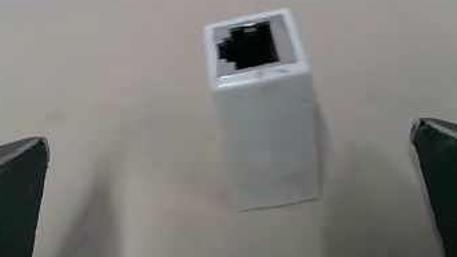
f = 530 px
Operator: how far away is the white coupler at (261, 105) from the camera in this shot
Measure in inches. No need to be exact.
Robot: 4 inches
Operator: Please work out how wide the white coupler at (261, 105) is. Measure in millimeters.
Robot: 17 millimeters
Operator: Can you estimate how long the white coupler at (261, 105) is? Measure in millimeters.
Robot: 39 millimeters
